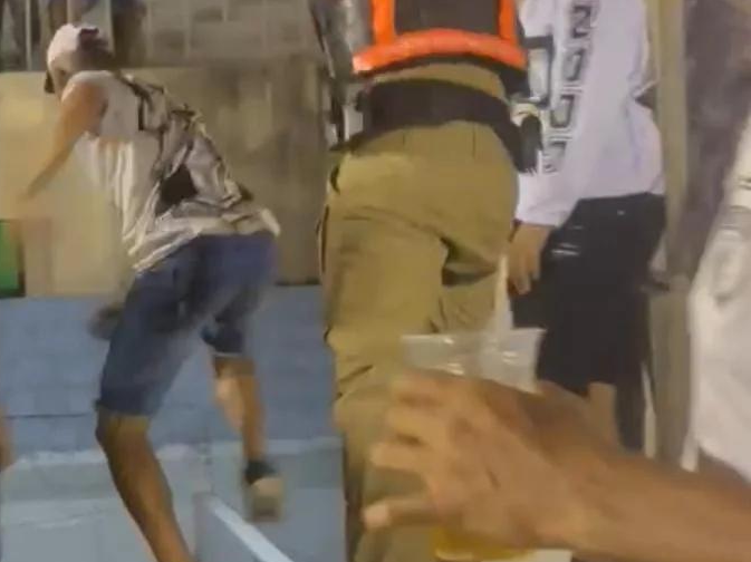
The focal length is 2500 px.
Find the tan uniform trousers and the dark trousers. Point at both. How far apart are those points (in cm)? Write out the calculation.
Tan uniform trousers: pixel (393, 292), depth ≈ 431.1 cm
Dark trousers: pixel (597, 301), depth ≈ 444.9 cm
Difference in the image plane ≈ 37.7 cm
Depth difference = 444.9 - 431.1 = 13.8 cm
Total distance = √(difference in the image plane² + depth difference²) = √(37.7² + 13.8²) = 40.1 cm
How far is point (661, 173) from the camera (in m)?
4.39
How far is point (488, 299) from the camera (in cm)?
435.1
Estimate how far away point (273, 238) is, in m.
4.33
